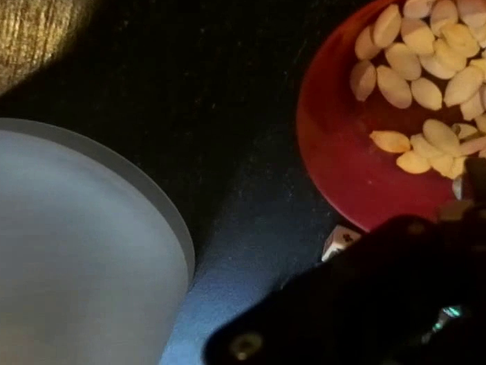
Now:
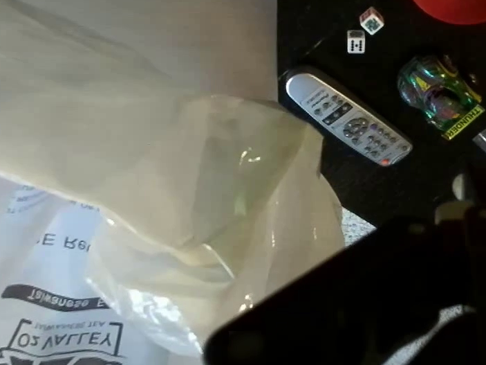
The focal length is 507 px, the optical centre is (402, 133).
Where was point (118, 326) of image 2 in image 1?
out of view
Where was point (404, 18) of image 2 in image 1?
hidden
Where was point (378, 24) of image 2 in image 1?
hidden
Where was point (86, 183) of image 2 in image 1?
out of view
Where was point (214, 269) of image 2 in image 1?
out of view
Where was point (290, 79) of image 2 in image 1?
hidden
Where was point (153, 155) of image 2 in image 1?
out of view
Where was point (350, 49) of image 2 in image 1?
hidden
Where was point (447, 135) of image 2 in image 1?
out of view
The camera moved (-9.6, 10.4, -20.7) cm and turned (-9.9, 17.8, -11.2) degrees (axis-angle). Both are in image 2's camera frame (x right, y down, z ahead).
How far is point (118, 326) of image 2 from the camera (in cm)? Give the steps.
In image 1: out of view, so can't triangulate
Depth ≈ 29.4 cm
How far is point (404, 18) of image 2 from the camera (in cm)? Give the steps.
In image 1: hidden, so can't triangulate
Depth ≈ 47.9 cm
